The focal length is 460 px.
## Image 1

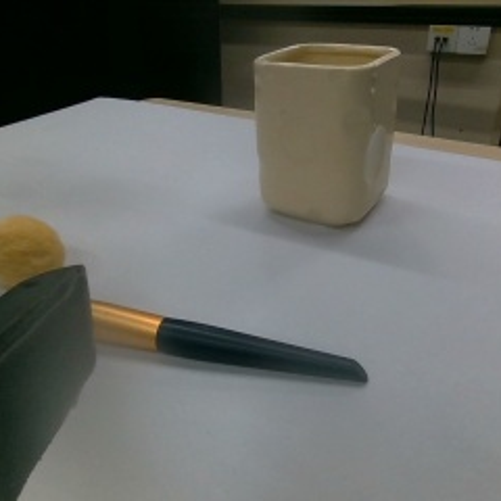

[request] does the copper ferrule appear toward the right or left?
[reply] Left
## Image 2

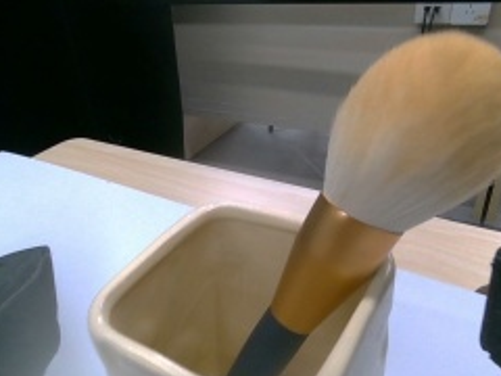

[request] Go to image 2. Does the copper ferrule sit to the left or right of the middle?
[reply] Right
